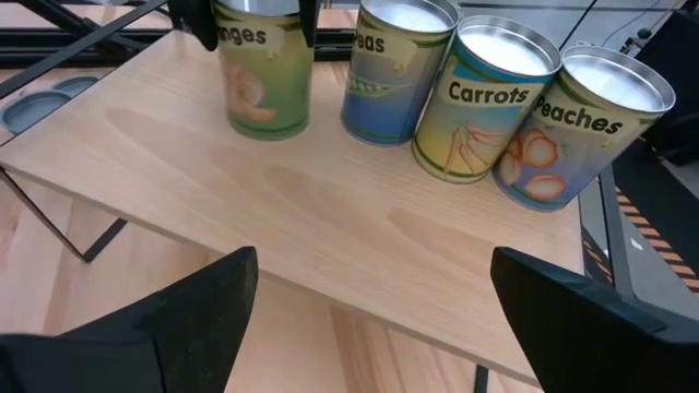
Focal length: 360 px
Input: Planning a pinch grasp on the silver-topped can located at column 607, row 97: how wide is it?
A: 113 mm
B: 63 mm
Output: B
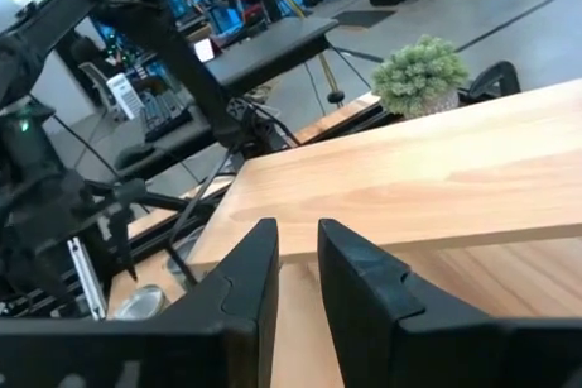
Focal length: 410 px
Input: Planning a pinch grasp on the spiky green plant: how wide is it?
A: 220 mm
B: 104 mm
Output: B
